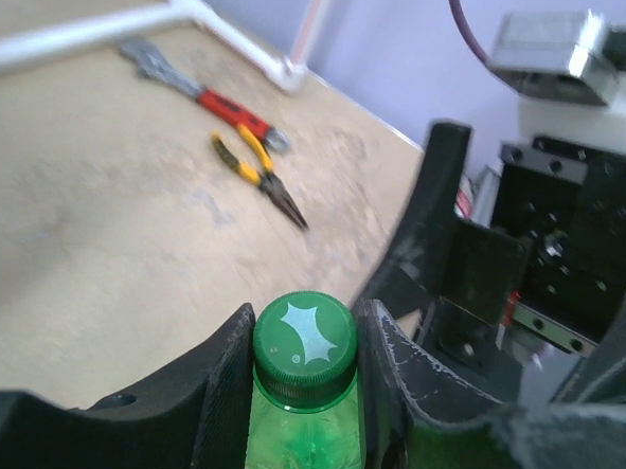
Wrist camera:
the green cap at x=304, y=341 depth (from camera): 12cm.
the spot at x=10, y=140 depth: 47cm.
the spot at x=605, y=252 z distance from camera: 19cm.
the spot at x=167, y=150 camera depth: 54cm.
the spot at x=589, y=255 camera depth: 19cm.
